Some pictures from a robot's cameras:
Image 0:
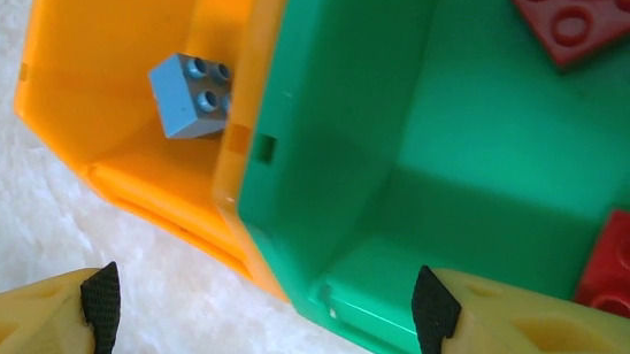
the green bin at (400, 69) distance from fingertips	4 inches
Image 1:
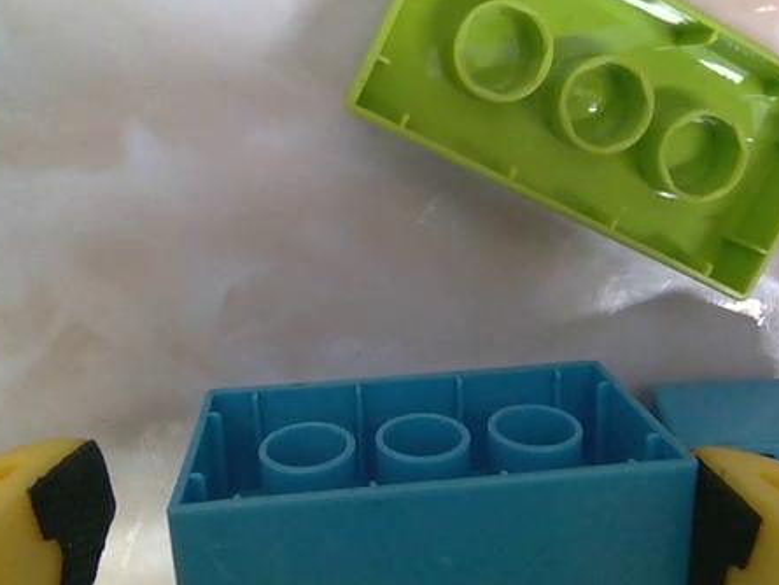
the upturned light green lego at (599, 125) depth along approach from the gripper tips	1 inch
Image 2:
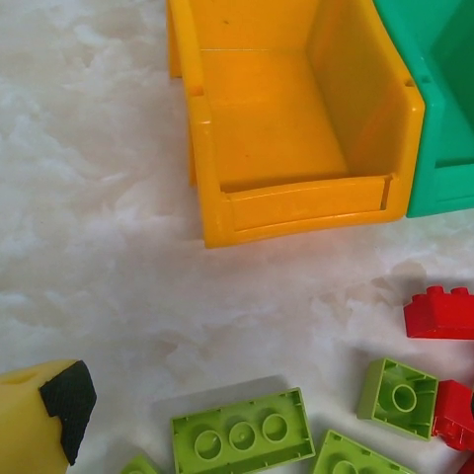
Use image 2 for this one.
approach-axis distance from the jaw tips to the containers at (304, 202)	5 inches
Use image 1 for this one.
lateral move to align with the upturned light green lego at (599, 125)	right: 1 inch
